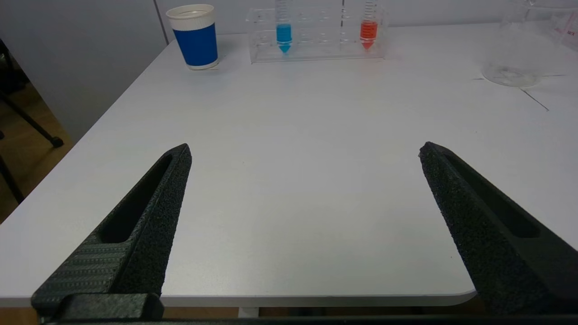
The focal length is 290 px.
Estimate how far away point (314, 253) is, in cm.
23.3
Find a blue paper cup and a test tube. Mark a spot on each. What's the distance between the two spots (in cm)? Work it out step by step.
Blue paper cup: pixel (191, 18), depth ≈ 45.5 cm
Test tube: pixel (286, 14), depth ≈ 64.0 cm
Offset in the image plane ≈ 17.9 cm
Depth offset = 64.0 - 45.5 = 18.5 cm
Total distance = √(offset in the image plane² + depth offset²) = √(17.9² + 18.5²) = 25.7 cm
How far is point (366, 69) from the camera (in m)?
0.478
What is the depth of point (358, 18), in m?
0.630
